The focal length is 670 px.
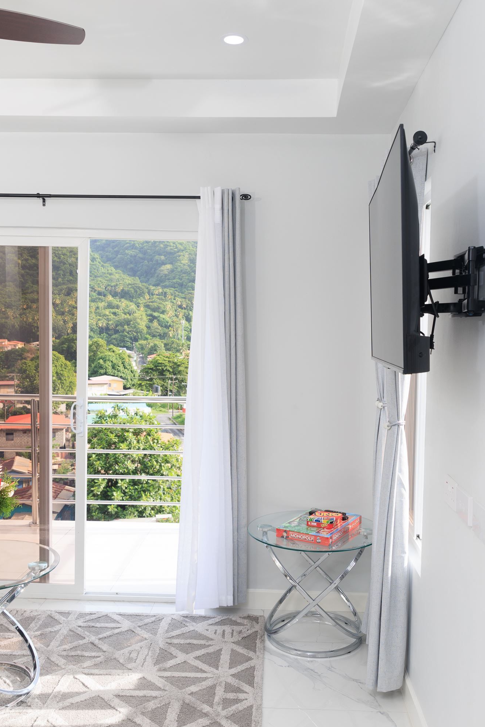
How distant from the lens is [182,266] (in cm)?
392

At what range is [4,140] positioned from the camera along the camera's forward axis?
377 centimetres

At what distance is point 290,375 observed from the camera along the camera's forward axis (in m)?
3.70

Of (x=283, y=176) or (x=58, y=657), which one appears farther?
(x=283, y=176)

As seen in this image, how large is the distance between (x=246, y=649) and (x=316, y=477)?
97cm

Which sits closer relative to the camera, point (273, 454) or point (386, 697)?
point (386, 697)

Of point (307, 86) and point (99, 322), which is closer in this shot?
point (307, 86)

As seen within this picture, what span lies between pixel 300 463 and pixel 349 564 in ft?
1.96

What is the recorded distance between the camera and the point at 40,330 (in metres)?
3.85

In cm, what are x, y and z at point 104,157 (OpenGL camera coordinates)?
(-76, 114, -374)

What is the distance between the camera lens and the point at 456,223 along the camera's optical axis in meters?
2.15

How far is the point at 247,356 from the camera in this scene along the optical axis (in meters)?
3.71

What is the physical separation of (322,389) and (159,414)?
112 cm

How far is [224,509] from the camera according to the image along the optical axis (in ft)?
11.7

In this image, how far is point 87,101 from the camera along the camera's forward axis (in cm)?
346

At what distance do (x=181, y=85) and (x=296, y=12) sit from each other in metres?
0.92

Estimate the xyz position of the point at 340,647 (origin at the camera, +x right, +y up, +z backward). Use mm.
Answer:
(474, -1377, -3228)

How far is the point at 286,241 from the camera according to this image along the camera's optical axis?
3.68 metres

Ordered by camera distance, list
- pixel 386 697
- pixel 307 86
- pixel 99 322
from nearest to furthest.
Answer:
pixel 386 697
pixel 307 86
pixel 99 322

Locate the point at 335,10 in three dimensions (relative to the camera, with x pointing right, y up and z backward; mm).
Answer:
(365, 1386, -2631)

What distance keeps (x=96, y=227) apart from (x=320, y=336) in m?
1.38

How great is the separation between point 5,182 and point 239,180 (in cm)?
131

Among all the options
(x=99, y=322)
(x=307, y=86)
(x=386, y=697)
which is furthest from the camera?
(x=99, y=322)
